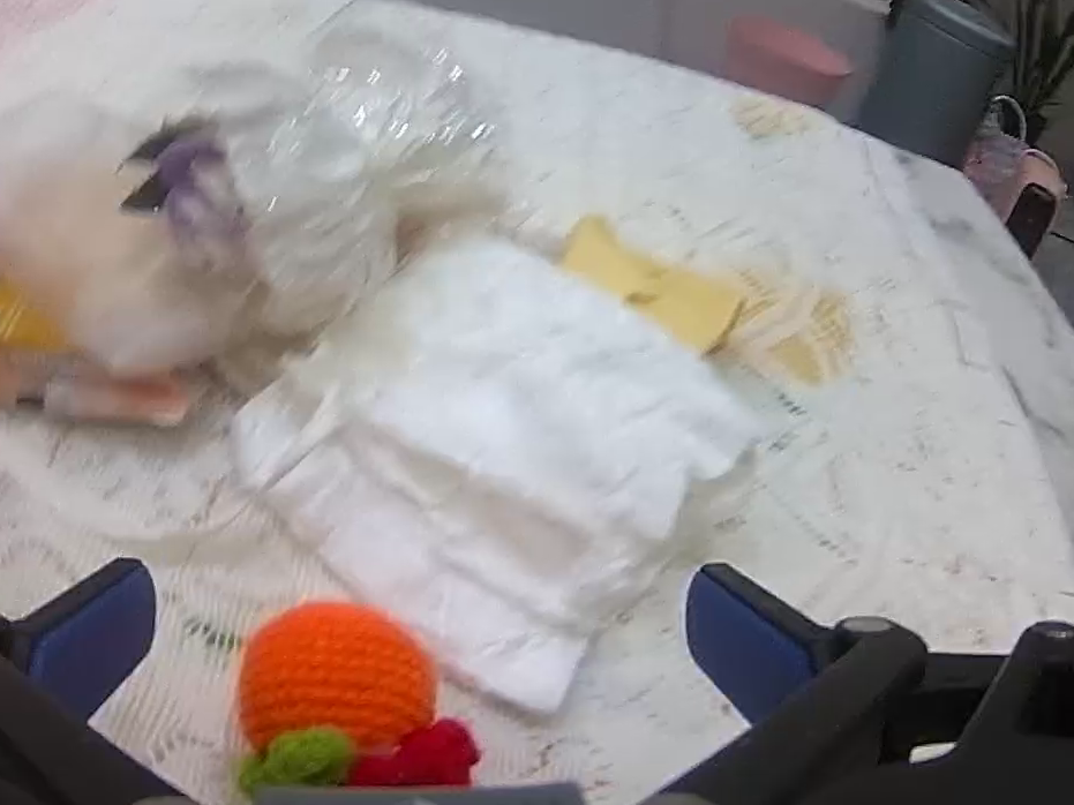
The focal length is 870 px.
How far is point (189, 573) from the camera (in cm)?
20.8
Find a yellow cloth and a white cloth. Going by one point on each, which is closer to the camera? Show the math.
Yellow cloth: pixel (697, 308), depth ≈ 29.4 cm
White cloth: pixel (492, 449), depth ≈ 21.8 cm
Compare the depths: 21.8 < 29.4
Answer: white cloth
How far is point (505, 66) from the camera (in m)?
0.483
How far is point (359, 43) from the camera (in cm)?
26.1
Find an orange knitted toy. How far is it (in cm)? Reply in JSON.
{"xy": [344, 667], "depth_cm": 15.8}
